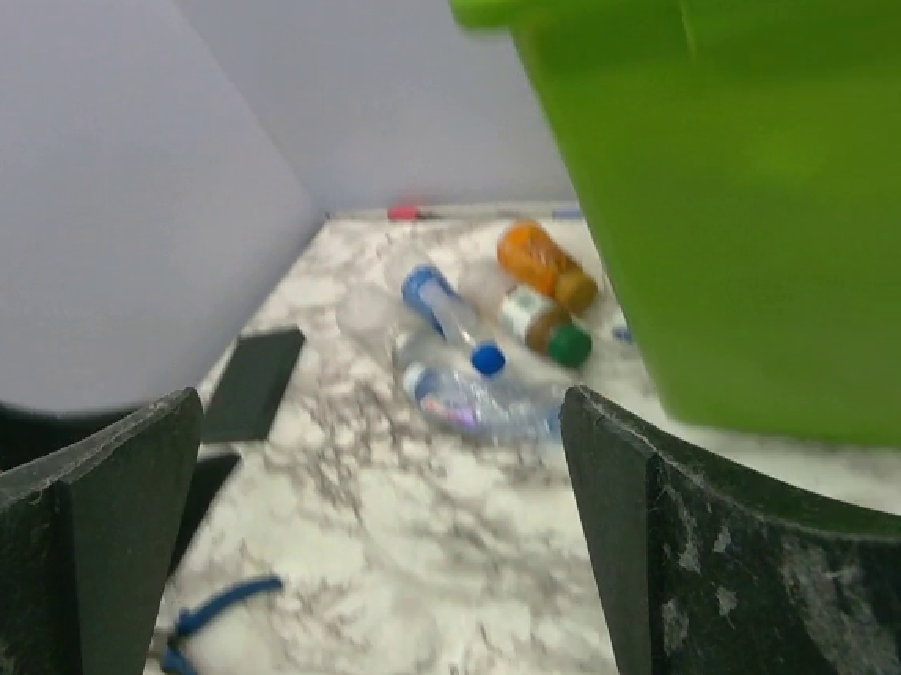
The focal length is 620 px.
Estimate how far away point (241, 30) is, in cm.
81.4
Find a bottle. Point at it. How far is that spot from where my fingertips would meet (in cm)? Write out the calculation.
Where the fingertips would meet: at (378, 403), depth: about 14.9 cm
Bottle: at (532, 317), depth: about 58.3 cm
Ahead = object depth - fingertip depth = 58.3 - 14.9 = 43.4 cm
Right of the fingertips: about 12.8 cm
Down from the fingertips: about -2.5 cm
Straight-line distance = sqrt(ahead^2 + right^2 + down^2) = sqrt(43.4^2 + 12.8^2 + (-2.5)^2) = 45.3 cm
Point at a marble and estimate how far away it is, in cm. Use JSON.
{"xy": [426, 549], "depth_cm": 52.7}
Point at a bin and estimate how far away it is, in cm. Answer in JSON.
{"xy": [717, 77], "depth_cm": 26.5}
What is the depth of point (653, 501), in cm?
9.5
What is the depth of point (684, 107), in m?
0.282
